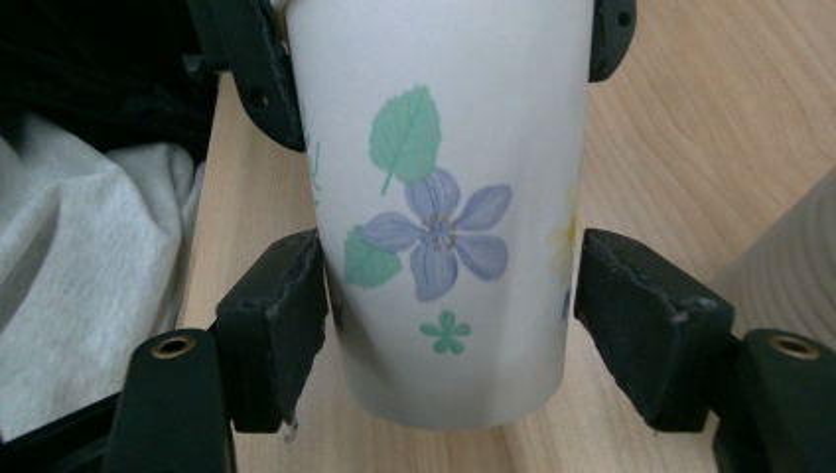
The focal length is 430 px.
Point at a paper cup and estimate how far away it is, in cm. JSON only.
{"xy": [442, 83], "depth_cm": 6.7}
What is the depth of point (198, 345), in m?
0.065
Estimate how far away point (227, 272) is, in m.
0.210
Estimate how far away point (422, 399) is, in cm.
8.8
